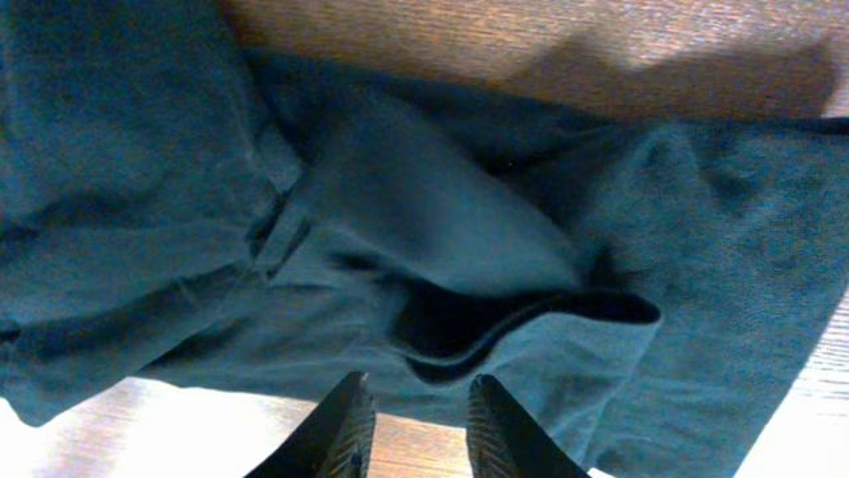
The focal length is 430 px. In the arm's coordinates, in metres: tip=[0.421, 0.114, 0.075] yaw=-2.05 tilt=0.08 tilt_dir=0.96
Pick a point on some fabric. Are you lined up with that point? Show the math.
Fabric: at (293, 221)
Spot straight below the gripper: (434, 280)
Error right in the picture ≈ -0.050 m
Error up in the picture ≈ 0.014 m
Picture right, in the arm's axes = (cos(yaw), sin(yaw)) = (cos(-2.05), sin(-2.05)) = (-0.461, -0.887)
Picture up, in the arm's axes = (-sin(yaw), cos(yaw)) = (0.887, -0.461)
Move = error right × picture right + error up × picture up = -0.050 × (-0.461, -0.887) + 0.014 × (0.887, -0.461) = (0.035, 0.038) m
Goal = tip + move = (0.421, 0.114) + (0.035, 0.038) = (0.456, 0.152) m
Distance to move = √(0.035² + 0.038²) = 0.052 m
Lined up (within 0.02 m)? 0.052 ≥ 0.02, so no
